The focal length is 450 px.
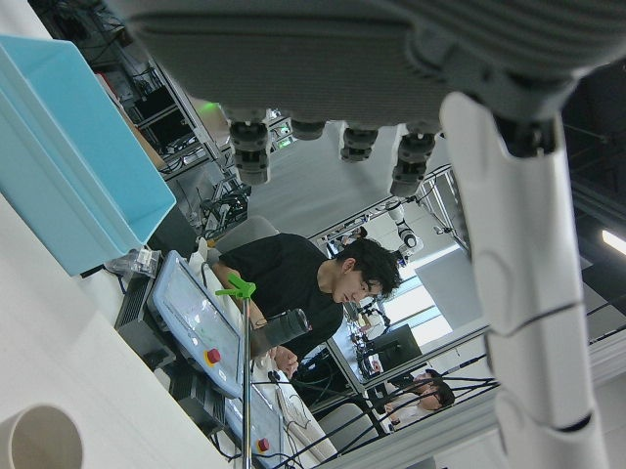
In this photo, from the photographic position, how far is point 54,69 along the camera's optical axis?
774 millimetres

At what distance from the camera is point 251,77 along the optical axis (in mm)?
86

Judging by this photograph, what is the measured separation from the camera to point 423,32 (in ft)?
0.231

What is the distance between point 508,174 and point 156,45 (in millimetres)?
66

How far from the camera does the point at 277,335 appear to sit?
126.4 cm

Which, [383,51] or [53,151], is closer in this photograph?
[383,51]

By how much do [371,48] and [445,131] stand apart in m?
0.022

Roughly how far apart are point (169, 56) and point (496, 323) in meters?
0.083

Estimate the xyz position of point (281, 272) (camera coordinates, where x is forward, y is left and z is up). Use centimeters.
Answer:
(165.8, 12.2, -14.5)

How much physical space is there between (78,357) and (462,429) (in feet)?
2.048

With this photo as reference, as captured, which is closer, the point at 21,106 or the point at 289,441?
the point at 21,106

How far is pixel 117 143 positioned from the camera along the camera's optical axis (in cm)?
81.4

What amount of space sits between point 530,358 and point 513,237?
0.090 feet

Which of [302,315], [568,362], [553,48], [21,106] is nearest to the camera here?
[553,48]

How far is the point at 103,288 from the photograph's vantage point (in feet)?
2.825

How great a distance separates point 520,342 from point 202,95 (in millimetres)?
82

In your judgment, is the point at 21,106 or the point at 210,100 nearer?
the point at 210,100

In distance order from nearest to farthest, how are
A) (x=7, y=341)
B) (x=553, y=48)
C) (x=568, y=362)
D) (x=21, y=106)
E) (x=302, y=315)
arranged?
(x=553, y=48) → (x=568, y=362) → (x=7, y=341) → (x=21, y=106) → (x=302, y=315)

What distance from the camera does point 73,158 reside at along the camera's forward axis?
602 millimetres

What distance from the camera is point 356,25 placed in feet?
0.237

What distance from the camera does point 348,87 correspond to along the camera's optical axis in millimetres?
85

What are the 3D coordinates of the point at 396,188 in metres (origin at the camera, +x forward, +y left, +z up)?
(0.224, -0.041, 0.022)

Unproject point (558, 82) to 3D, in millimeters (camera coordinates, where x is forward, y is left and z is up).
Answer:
(66, -36, 22)
